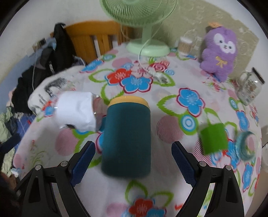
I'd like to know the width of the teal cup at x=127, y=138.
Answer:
2.5 inches
